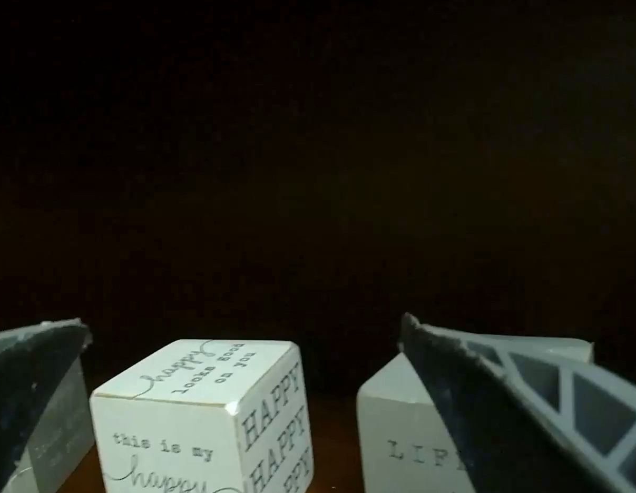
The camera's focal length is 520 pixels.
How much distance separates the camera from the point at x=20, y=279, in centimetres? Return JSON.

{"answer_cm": 55.5}

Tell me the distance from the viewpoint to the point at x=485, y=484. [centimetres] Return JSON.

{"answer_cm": 9.0}

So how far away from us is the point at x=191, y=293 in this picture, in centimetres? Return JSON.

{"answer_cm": 46.9}

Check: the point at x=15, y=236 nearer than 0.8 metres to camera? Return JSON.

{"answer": true}

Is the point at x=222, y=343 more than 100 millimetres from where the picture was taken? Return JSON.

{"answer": true}

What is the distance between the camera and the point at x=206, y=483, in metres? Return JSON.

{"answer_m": 0.216}

